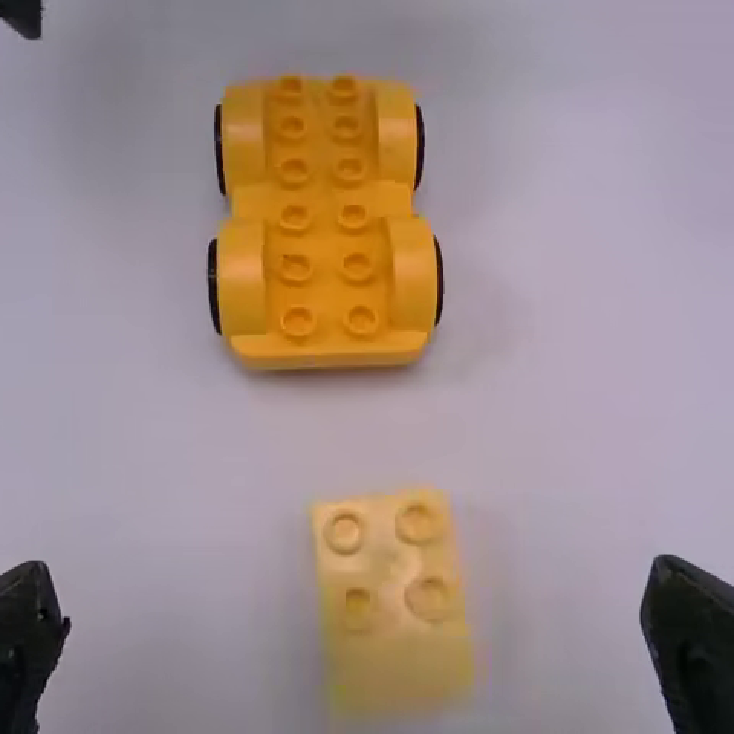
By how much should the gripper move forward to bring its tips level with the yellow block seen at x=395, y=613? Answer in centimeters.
About 2.4 cm
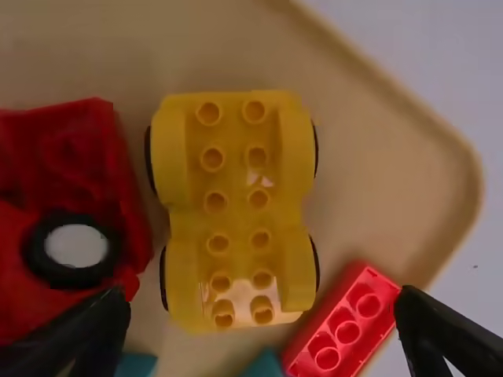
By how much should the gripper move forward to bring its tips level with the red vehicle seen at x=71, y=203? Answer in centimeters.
About 2.7 cm
